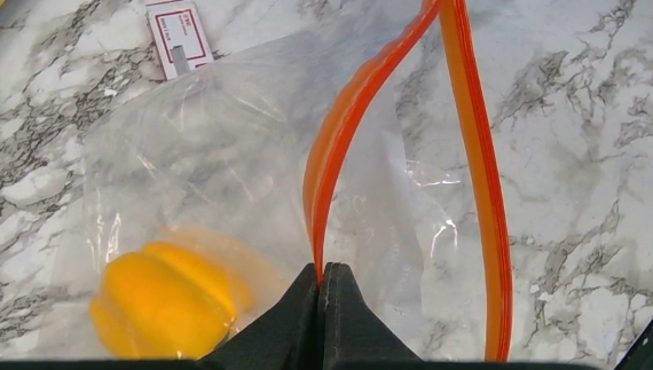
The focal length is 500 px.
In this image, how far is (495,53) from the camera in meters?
0.442

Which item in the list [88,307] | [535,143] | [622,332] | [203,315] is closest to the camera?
[203,315]

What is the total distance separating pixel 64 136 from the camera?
351 mm

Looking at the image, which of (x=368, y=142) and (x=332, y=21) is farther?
(x=332, y=21)

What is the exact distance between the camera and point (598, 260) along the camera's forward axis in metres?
0.383

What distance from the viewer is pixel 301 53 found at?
407 mm

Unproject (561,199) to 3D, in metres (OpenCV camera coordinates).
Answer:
(0.194, 0.012, 0.398)

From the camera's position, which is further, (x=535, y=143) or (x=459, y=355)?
(x=535, y=143)

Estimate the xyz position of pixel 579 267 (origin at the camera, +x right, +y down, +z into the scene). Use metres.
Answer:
(0.199, 0.065, 0.378)

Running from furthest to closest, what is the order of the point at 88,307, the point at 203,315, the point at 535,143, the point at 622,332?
the point at 535,143 > the point at 622,332 > the point at 88,307 > the point at 203,315

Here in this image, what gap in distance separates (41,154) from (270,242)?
0.543 ft

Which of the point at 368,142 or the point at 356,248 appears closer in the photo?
the point at 356,248

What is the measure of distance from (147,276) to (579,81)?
398mm

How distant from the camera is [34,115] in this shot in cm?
35.3

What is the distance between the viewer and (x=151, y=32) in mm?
384

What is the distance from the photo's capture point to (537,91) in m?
0.434

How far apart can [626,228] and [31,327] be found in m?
0.442

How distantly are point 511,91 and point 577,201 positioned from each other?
0.110 m

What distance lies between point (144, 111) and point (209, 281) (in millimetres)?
152

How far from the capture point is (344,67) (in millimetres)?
407

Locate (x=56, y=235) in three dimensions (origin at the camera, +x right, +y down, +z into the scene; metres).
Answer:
(-0.174, 0.033, 0.326)

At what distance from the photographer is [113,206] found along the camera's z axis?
1.112ft

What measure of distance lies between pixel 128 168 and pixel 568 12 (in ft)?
1.382
